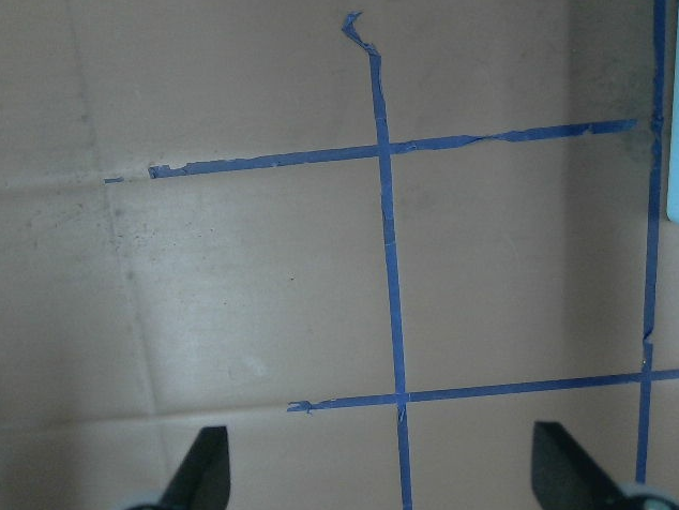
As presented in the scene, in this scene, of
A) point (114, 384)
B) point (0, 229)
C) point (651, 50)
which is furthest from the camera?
point (114, 384)

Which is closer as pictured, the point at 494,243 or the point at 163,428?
the point at 494,243

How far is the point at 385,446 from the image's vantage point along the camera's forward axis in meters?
0.496

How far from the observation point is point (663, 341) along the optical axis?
1.530 ft

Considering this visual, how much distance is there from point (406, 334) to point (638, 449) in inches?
10.54

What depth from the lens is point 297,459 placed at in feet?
1.646

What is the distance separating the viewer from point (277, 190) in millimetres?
439

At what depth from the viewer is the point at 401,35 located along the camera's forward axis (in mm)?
408

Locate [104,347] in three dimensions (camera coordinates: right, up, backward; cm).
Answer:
(-22.5, -8.9, -47.7)

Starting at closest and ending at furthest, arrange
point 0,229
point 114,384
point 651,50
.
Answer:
point 651,50
point 0,229
point 114,384

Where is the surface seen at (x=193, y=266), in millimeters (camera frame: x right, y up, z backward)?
(-134, -10, -457)

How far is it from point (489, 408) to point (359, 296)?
0.173 metres

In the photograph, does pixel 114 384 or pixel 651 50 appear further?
pixel 114 384

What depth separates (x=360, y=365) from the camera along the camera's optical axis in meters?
0.477

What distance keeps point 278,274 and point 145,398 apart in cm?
18.5

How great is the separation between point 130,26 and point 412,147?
257mm

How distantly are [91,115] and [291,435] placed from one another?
1.150 feet

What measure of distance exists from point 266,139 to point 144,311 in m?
0.198

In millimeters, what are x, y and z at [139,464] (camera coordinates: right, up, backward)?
(-203, -213, -507)

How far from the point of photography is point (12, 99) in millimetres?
426

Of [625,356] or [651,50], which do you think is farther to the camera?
[625,356]

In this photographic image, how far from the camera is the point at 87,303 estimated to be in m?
0.467

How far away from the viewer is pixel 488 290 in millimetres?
457
